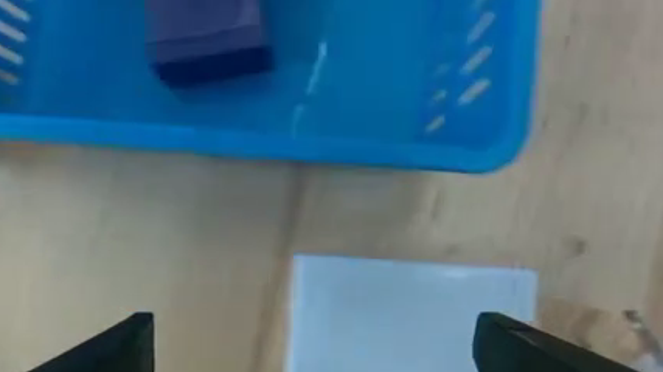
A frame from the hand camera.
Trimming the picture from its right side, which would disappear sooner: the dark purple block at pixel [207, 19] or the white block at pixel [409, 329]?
the white block
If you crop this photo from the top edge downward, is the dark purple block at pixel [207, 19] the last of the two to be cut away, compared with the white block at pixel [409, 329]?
no
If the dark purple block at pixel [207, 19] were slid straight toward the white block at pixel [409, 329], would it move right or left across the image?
right
